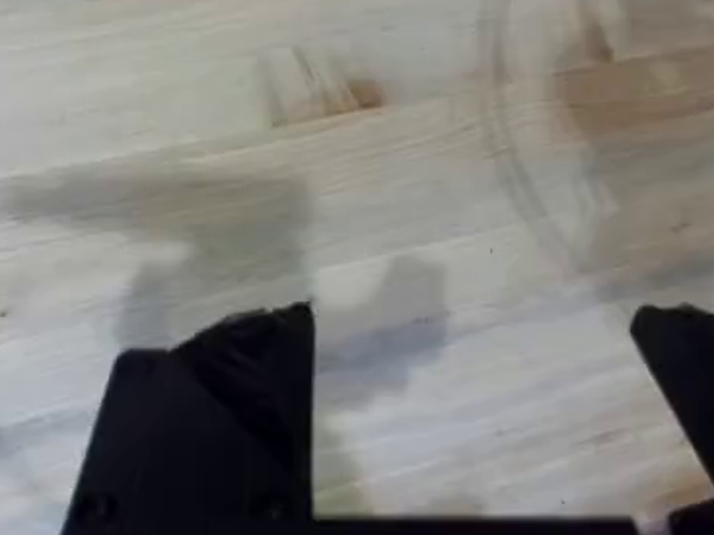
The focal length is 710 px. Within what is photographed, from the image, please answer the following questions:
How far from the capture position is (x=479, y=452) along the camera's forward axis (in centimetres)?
47.8

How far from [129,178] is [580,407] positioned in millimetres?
335

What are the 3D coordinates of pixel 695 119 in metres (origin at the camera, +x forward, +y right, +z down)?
(0.511, 0.236, -0.103)

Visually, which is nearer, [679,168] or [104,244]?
[104,244]

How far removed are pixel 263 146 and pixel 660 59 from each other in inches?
11.16

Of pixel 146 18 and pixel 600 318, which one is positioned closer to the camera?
pixel 146 18

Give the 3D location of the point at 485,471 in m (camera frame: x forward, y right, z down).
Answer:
(0.480, 0.085, 0.137)

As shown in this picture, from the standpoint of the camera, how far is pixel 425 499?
46.9 cm

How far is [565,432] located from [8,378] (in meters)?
0.360

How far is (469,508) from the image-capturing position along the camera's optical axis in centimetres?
47.6

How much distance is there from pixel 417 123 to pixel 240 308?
162 mm

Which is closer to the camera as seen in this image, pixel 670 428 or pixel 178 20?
pixel 178 20

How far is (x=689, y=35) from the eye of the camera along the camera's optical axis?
0.508 meters

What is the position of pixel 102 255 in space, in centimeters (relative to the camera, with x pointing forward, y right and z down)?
(40.9, -15.1, -0.7)

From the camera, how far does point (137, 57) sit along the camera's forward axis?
1.348 ft

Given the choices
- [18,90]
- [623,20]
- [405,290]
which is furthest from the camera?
[623,20]

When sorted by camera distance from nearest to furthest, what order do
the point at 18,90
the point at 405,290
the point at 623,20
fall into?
the point at 18,90
the point at 405,290
the point at 623,20

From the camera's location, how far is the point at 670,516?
51.8 centimetres

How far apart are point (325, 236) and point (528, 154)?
0.148 metres

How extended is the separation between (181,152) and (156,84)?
42mm

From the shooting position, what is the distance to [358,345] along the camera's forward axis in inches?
17.84

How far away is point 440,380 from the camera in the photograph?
0.469 meters

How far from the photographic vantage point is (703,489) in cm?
52.5
